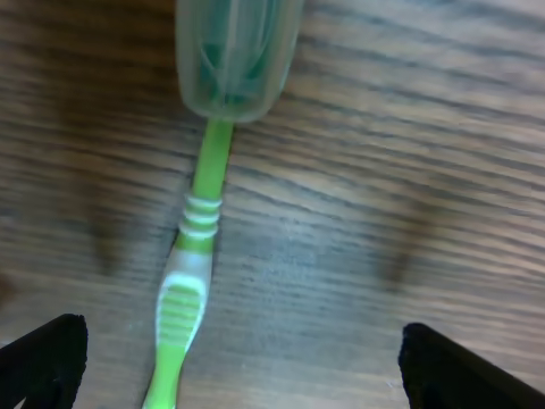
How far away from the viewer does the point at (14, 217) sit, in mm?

~91 millimetres

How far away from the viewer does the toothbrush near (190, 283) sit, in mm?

~89 millimetres

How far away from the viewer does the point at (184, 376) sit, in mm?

~126 millimetres

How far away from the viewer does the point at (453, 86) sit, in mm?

~77 millimetres

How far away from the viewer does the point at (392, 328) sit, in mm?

~114 millimetres

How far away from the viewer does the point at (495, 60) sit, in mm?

~75 millimetres

